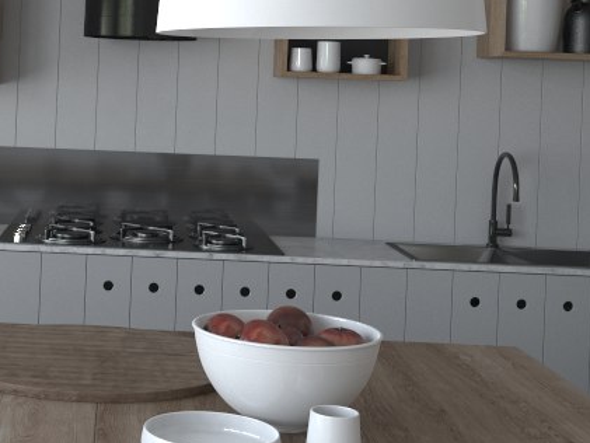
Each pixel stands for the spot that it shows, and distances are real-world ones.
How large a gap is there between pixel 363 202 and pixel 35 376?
2.70 m

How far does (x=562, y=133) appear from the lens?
16.1 feet

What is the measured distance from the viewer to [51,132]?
4.66 metres

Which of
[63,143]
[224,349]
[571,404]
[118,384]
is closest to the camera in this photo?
[224,349]

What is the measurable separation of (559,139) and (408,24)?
11.4ft

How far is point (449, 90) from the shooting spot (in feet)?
15.9

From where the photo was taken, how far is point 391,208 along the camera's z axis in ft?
16.0

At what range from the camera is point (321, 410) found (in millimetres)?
1993

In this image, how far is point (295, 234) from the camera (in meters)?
4.82

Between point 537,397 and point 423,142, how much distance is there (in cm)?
243

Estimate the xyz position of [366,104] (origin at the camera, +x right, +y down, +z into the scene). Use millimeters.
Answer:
(269, -446, 4808)

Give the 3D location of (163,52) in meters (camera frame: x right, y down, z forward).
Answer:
(-0.49, -0.64, 4.68)

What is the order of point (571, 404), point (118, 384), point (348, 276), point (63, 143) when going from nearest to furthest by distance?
point (118, 384), point (571, 404), point (348, 276), point (63, 143)

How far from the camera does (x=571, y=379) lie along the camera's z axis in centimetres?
442

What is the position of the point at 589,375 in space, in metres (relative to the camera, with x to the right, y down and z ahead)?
(0.95, 0.49, 4.43)

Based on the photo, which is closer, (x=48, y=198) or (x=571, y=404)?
(x=571, y=404)

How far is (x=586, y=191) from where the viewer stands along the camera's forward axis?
4956 millimetres

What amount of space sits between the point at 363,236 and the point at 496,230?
485mm

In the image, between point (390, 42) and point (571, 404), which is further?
point (390, 42)

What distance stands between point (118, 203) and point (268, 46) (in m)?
0.83

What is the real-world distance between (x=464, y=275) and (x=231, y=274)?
0.77 metres

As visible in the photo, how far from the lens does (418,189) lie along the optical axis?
4872mm
